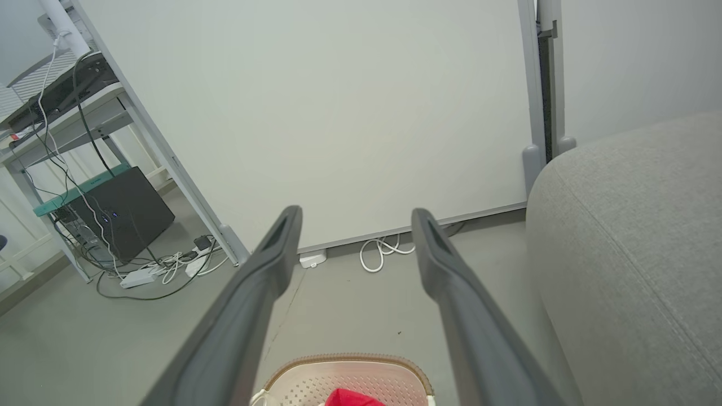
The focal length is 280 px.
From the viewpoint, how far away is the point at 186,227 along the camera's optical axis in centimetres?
188.4

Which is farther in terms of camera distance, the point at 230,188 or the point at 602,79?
the point at 230,188

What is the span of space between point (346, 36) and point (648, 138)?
564 mm

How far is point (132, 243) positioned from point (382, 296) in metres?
1.77

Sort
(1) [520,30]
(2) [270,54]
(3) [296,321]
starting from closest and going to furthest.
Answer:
(1) [520,30] < (2) [270,54] < (3) [296,321]

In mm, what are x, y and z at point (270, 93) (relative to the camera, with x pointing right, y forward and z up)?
(-225, 695, 270)

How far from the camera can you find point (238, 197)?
881 mm

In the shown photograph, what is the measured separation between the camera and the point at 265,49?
64.3cm

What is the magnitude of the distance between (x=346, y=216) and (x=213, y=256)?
2.755ft

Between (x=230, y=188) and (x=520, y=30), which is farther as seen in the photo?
(x=230, y=188)

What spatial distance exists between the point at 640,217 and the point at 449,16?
508mm

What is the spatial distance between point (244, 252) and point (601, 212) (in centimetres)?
99.0

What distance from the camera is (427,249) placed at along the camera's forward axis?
0.09 m

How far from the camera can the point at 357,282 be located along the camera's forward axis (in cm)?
83.9

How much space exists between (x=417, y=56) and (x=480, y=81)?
15.5 centimetres

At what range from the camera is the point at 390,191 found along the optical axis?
31.39 inches

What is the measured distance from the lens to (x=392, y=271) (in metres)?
0.82

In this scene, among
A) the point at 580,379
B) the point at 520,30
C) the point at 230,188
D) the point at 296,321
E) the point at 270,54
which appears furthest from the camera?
the point at 230,188

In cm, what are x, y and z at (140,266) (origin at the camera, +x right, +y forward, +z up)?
(-126.0, 155.2, -38.0)

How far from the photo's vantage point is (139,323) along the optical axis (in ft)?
3.44

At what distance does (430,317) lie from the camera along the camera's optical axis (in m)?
0.65

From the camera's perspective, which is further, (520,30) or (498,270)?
(498,270)

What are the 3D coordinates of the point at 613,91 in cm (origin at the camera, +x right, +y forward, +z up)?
(56.9, 58.8, 24.5)
